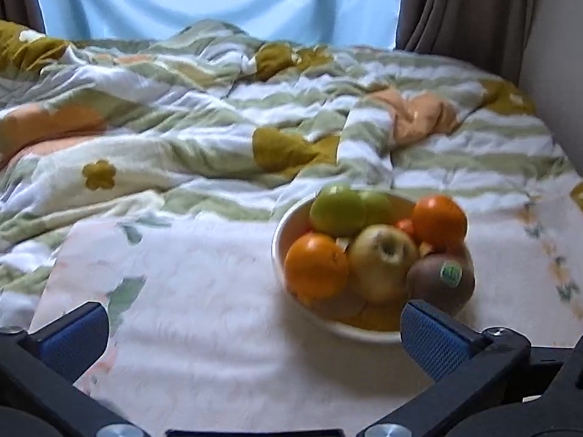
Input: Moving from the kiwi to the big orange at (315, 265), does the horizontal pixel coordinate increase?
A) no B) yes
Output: A) no
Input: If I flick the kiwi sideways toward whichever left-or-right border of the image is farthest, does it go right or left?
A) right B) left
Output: B) left
